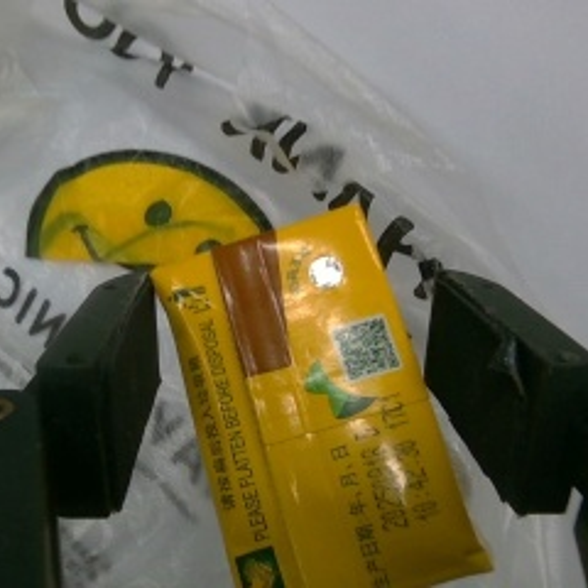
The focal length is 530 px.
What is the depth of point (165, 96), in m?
0.225
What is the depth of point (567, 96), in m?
0.220
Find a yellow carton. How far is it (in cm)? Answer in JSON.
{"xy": [339, 503], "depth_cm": 9.1}
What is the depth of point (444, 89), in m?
0.225
